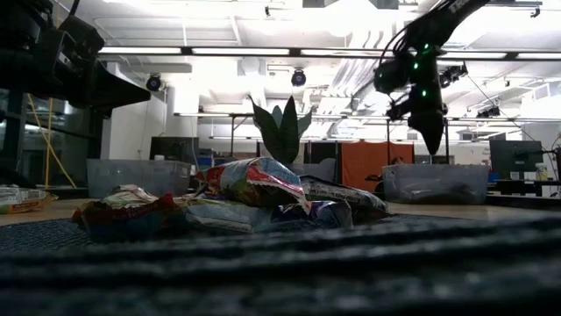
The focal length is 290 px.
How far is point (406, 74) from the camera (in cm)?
63.9
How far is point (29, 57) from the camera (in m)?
0.359
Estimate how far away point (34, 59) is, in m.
0.300
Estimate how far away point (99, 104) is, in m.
0.402
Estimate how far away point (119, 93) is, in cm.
39.0
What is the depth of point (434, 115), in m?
0.539
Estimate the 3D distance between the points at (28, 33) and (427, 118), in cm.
64.0
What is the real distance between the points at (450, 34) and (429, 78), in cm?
10.0
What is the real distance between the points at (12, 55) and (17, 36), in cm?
3.7
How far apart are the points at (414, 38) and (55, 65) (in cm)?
60.8
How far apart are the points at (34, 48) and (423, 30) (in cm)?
63.2
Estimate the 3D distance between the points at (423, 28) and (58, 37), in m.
0.610
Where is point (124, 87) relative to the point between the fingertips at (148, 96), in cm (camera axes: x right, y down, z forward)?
-2.5, -0.8, -1.8
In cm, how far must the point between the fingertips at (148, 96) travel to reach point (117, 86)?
3.9
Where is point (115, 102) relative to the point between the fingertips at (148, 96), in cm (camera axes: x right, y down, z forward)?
-3.8, 1.2, -1.8
